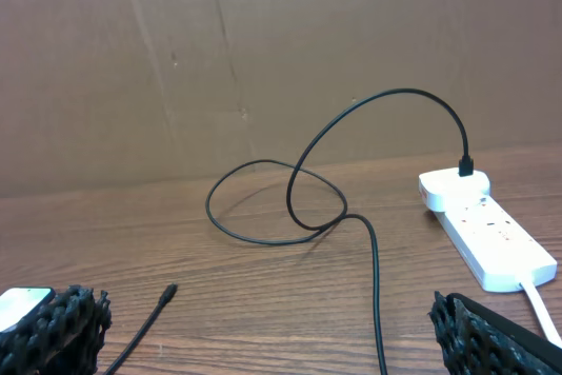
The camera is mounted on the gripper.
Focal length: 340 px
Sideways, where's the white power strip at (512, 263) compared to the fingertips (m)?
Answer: right by 0.209m
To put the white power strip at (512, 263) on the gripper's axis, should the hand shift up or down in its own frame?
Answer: down
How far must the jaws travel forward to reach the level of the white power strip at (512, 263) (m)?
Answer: around 0.175m
